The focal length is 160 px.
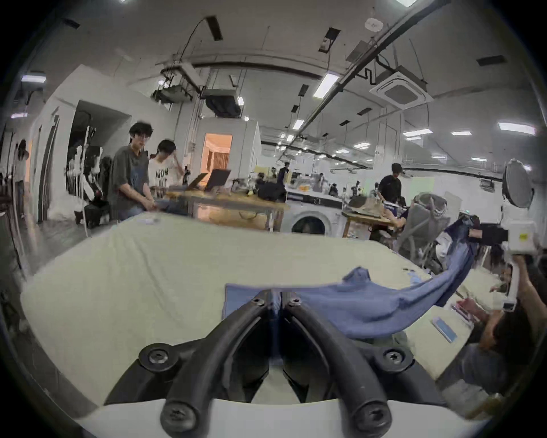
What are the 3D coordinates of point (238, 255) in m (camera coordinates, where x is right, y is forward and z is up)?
(-0.149, 0.669, -0.154)

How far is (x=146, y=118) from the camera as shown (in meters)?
3.247

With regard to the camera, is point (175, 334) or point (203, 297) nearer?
point (175, 334)

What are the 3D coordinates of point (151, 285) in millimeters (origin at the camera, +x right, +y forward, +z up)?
(-354, 357, -191)

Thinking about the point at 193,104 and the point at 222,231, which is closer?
the point at 222,231

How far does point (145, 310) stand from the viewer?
10.75 inches

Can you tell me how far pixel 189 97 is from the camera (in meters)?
4.215

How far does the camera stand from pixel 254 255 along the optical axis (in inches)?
27.89

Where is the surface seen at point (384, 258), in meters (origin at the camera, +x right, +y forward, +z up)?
(0.767, 0.941, -0.268)

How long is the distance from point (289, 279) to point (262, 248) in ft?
0.848

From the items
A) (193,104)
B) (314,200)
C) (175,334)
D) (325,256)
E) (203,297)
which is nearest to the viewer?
(175,334)

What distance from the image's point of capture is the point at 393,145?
5206mm

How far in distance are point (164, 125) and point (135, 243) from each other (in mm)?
5899

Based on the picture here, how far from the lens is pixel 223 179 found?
161.3 centimetres

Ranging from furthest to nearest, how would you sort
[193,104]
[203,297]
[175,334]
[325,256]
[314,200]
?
[193,104], [314,200], [325,256], [203,297], [175,334]

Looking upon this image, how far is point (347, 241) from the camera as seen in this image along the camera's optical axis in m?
1.190

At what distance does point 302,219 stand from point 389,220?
1058mm

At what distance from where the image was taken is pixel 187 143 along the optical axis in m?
5.052

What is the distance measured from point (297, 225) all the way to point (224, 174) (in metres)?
0.922

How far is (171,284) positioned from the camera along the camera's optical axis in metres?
0.397

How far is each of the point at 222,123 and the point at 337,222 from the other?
19.677ft

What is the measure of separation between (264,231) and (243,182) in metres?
0.693

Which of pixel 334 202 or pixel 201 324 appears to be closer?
pixel 201 324
